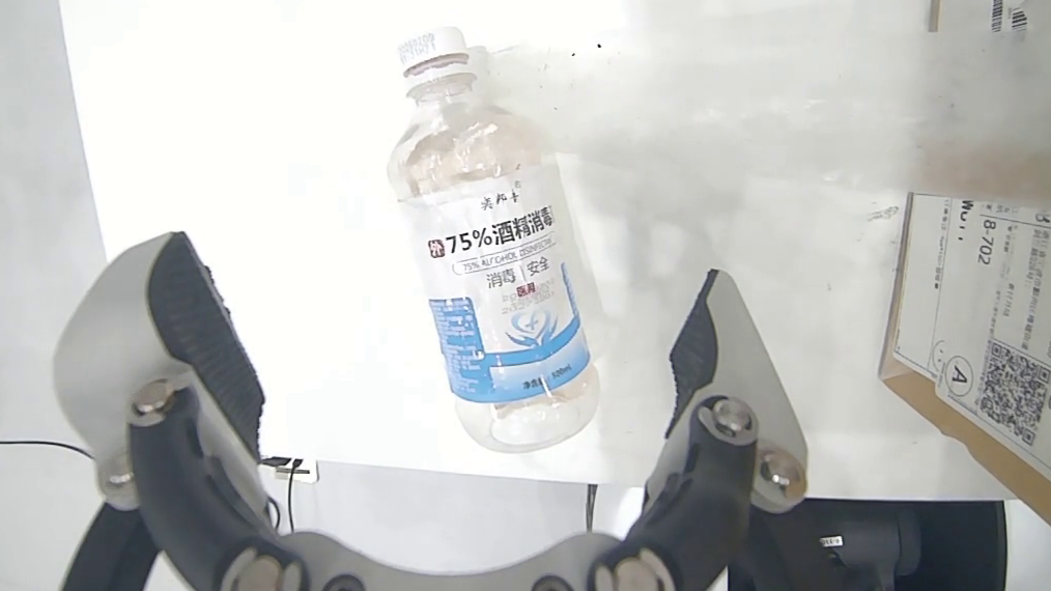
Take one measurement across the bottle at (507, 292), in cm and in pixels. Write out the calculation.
Actual size ~ 17.6 cm
Edge pixels: (432, 31), (551, 443)
Size in pixels = sqrt((551 - 432)**2 + (443 - 31)**2) = 429 px
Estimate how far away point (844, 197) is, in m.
0.216
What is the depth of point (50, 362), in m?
1.173
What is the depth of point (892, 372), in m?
0.218
